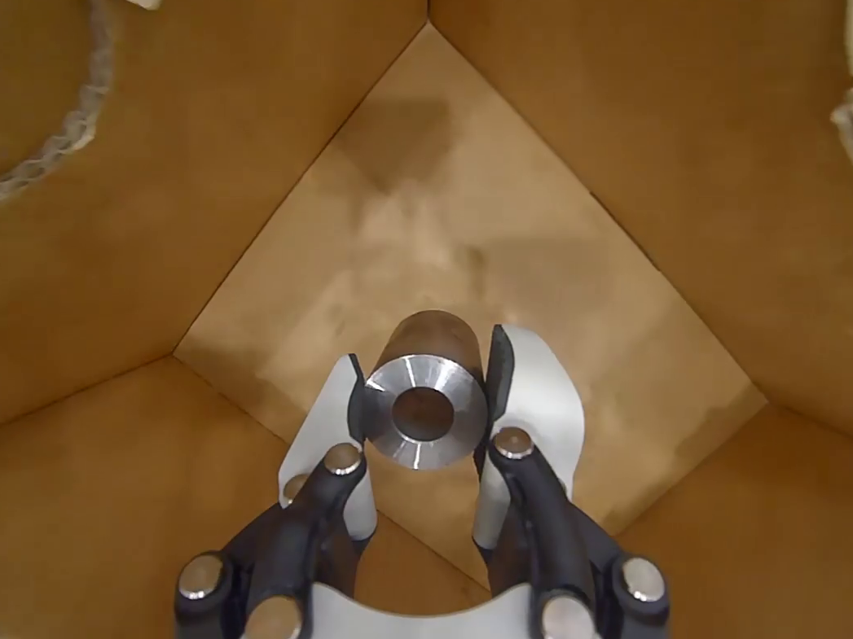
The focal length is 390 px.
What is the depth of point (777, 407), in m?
0.23
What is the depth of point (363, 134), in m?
0.20
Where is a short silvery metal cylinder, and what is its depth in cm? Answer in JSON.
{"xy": [423, 411], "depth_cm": 11.3}
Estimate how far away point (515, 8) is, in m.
0.13
